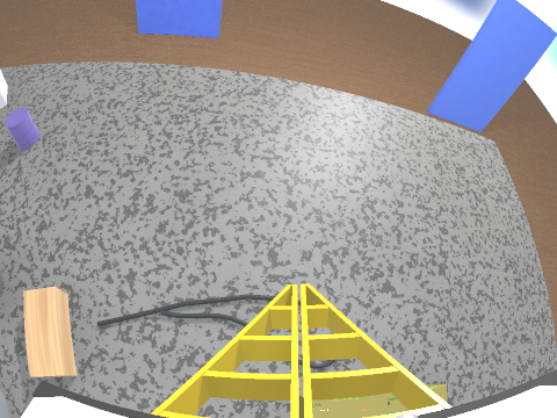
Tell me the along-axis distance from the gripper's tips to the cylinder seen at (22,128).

13.9 centimeters

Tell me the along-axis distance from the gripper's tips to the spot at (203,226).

13.3 centimeters

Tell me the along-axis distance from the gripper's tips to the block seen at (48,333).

2.1 centimeters

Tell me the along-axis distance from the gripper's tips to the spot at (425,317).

10.5 centimeters

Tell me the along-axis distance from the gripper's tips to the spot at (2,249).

6.7 centimeters

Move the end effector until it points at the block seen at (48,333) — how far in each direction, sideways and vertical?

left 17.0 centimeters, down 6.9 centimeters

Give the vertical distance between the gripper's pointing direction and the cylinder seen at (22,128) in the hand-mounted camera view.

up 6.8 centimeters

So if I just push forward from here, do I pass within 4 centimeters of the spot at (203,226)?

no

